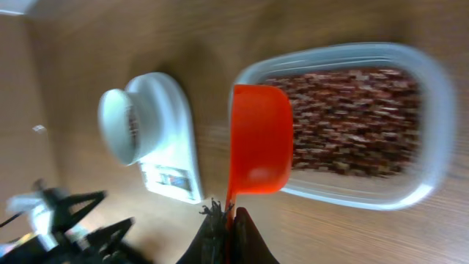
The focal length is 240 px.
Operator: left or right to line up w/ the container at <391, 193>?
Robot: Right
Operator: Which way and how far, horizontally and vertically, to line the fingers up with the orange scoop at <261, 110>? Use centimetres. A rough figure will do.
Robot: Right 1 cm, up 4 cm
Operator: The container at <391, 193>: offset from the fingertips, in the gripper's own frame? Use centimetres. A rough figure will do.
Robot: Right 11 cm, down 4 cm, forward 6 cm
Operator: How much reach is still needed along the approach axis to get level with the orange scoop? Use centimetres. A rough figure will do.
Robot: Approximately 2 cm
